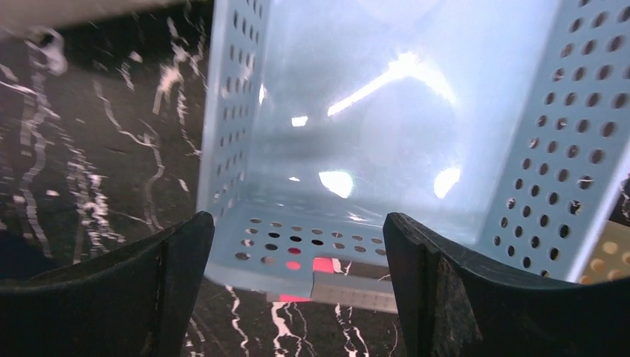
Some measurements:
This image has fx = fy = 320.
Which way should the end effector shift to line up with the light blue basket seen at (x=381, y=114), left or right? right
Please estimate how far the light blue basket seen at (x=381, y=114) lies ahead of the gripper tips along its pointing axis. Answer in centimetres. roughly 10.2 centimetres
